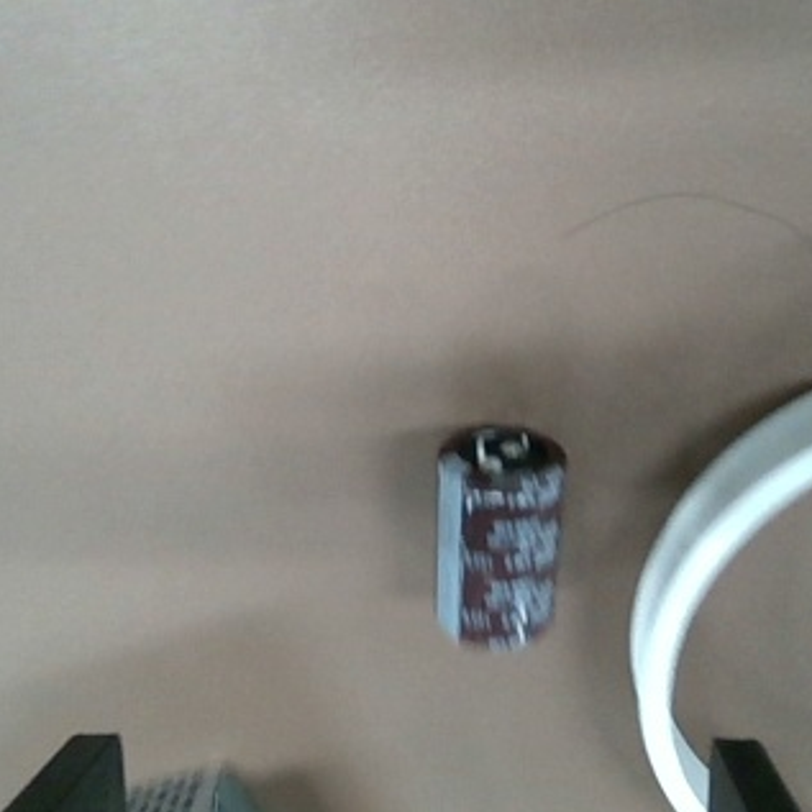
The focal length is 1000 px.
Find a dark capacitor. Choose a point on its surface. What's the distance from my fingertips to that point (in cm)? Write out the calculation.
Where the fingertips would meet: pixel (417, 793), depth: about 16.4 cm
Dark capacitor: pixel (498, 470), depth: about 22.5 cm
Forward = object depth - fingertip depth = 22.5 - 16.4 = 6.1 cm
Right of the fingertips: about 1.5 cm
Down from the fingertips: about -5.1 cm
Total distance = sqrt(forward^2 + right^2 + down^2) = sqrt(6.1^2 + 1.5^2 + (-5.1)^2) = 8.1 cm
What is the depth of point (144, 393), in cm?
24.4
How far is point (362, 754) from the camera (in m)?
0.290
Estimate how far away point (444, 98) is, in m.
0.214
